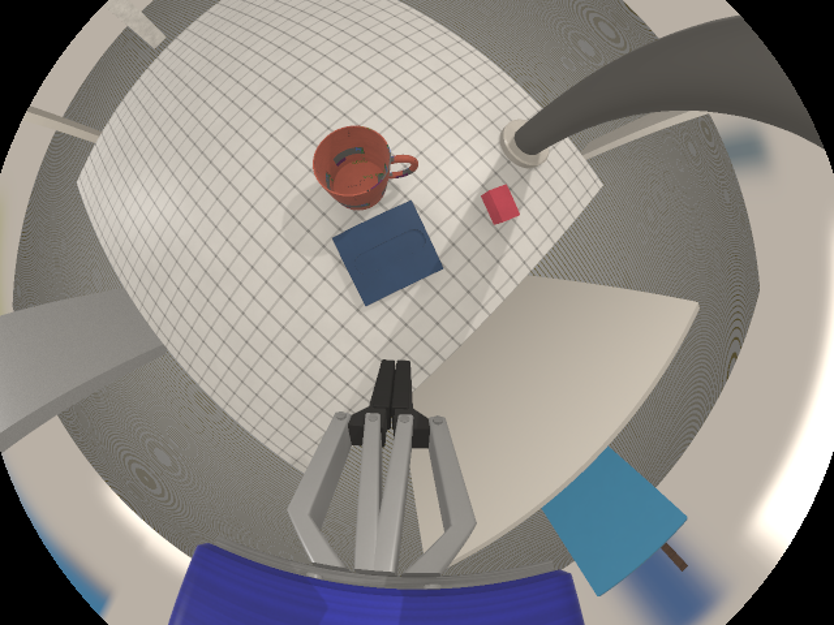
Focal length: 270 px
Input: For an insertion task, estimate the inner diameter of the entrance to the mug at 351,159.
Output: about 87 millimetres
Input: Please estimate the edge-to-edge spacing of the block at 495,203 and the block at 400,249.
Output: about 108 millimetres
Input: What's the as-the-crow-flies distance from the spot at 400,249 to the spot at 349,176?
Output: about 139 millimetres
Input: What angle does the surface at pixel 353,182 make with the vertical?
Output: about 90°
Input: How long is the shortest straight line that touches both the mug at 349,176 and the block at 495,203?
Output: about 110 millimetres
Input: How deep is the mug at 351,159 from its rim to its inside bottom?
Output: about 105 millimetres
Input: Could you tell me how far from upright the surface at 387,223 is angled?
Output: about 90°
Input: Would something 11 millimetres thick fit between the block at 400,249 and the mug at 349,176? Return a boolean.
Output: true
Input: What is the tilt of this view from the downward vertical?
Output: about 12°
